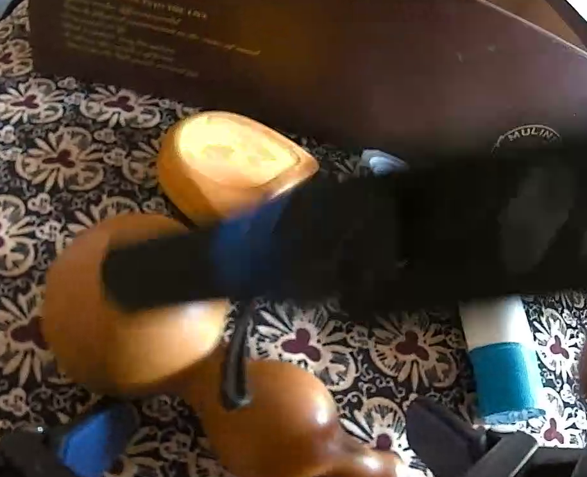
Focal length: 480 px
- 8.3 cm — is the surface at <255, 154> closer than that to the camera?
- no
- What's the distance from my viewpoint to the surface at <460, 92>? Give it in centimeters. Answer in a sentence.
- The surface at <460, 92> sits 18.0 cm from the camera.
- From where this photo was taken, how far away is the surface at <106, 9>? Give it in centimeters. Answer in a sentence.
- The surface at <106, 9> lies at roughly 16.7 cm from the camera.
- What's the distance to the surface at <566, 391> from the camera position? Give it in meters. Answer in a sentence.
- From the viewpoint of this photo, the surface at <566, 391> is 0.183 m away.
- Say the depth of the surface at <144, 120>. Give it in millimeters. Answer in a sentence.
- The estimated depth of the surface at <144, 120> from the camera is 204 mm.
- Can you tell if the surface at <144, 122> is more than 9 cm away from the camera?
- yes
